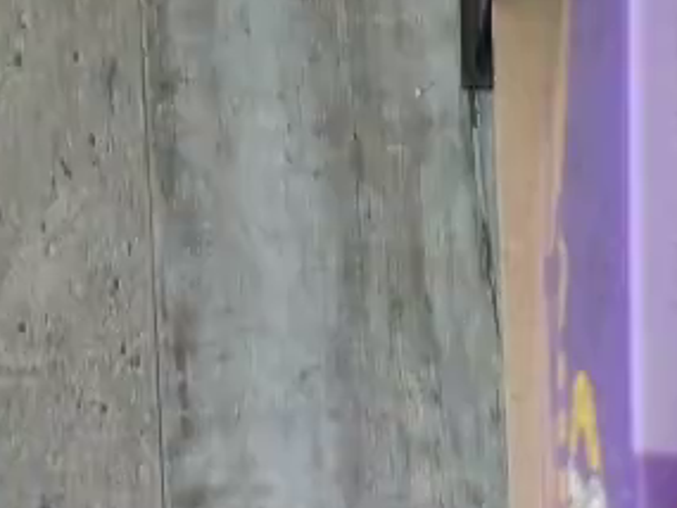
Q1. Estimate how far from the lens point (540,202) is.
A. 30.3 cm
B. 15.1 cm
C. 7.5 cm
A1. A.

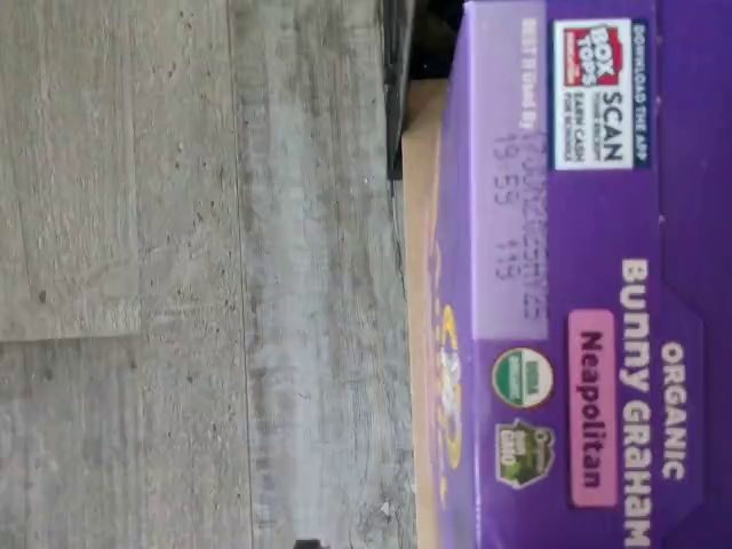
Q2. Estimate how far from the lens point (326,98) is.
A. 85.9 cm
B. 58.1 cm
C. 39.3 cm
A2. C.

